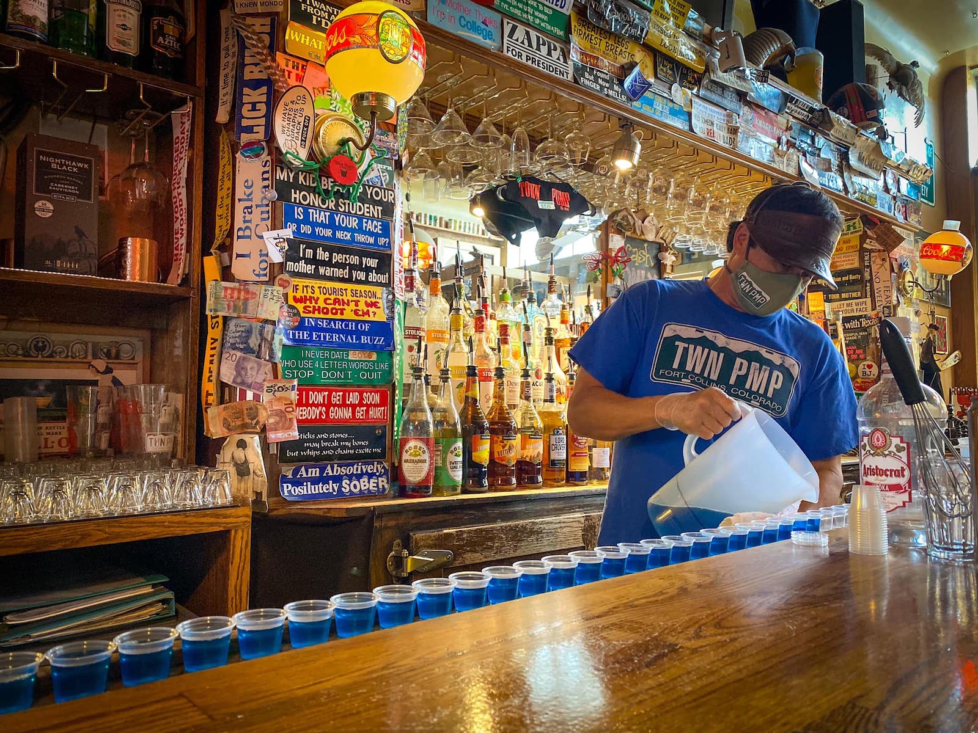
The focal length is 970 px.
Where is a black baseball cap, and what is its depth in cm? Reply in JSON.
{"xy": [796, 227], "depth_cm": 176.7}
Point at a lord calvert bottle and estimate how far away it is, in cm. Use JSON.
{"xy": [474, 435], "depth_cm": 205.5}
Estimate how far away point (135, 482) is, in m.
1.526
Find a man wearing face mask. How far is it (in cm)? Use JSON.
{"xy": [717, 360], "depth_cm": 182.3}
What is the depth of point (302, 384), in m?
1.802
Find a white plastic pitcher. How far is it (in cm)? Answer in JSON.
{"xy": [741, 471], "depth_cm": 140.9}
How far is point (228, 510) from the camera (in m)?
1.607
